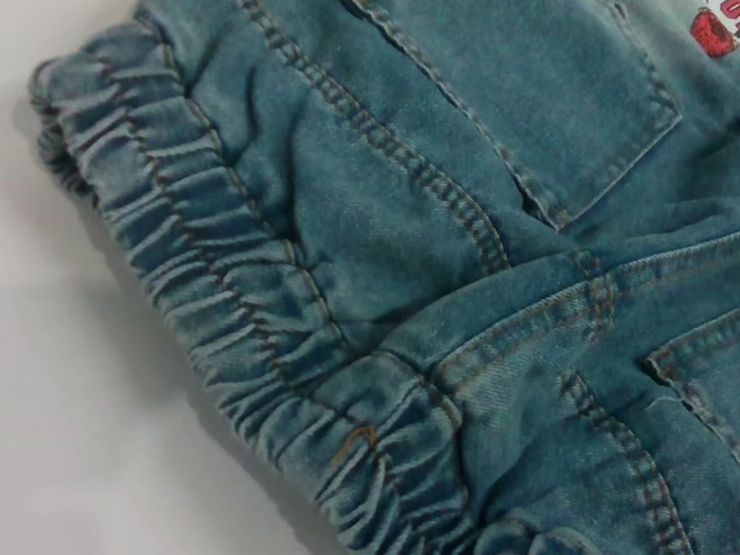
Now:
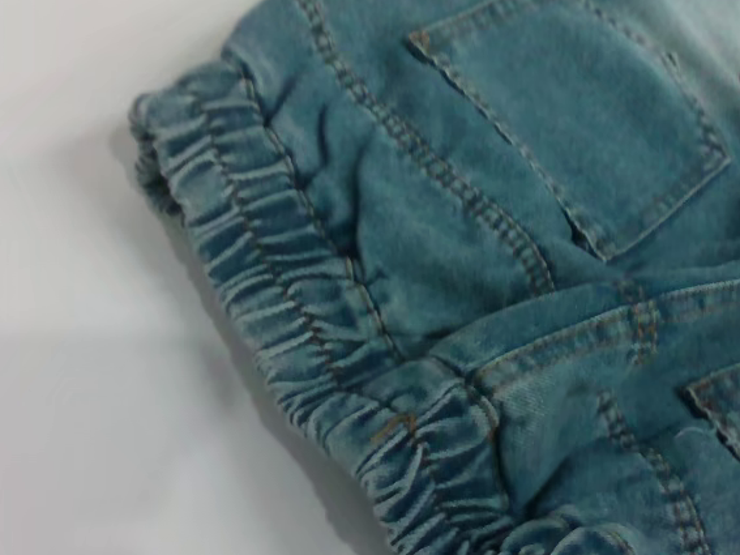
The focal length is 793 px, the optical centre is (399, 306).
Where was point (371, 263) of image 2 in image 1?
[312, 245]
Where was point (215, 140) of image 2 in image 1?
[130, 113]
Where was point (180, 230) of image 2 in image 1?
[93, 213]
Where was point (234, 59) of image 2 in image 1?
[150, 20]
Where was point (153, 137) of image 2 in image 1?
[57, 111]
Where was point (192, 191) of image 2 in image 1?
[105, 170]
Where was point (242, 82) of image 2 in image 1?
[159, 48]
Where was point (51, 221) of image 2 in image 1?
out of view
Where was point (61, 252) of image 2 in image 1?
out of view
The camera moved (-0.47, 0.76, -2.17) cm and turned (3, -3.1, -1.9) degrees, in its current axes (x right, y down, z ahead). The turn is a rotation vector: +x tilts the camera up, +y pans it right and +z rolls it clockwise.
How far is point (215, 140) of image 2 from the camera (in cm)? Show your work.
Same point in image 1: (130, 113)
Lens distortion: small
Corrected for the turn = (130, 113) rotated by (-3, 3.1, 1.9) degrees = (185, 151)
Parallax in x = 185 − 215 = -30 px
Pixels from centre = 185 − 399 = -214 px
Depth = (focal length × move right − pixels from centre × move ahead) / parallax = (793 × (-0.47) − (-214) × (-2.17)) / (-30) = (-372.71 − 464.38) / (-30) = -837.09 / (-30) = 27.9 cm
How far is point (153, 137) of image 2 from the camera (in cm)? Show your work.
Same point in image 1: (57, 111)
Lens distortion: small
Corrected for the turn = (57, 111) rotated by (-3, 3.1, 1.9) degrees = (116, 148)
Parallax in x = 116 − 153 = -37 px
Pixels from centre = 116 − 399 = -283 px
Depth = (focal length × move right − pixels from centre × move ahead) / parallax = (793 × (-0.47) − (-283) × (-2.17)) / (-37) = (-372.71 − 614.11) / (-37) = -986.82 / (-37) = 26.7 cm
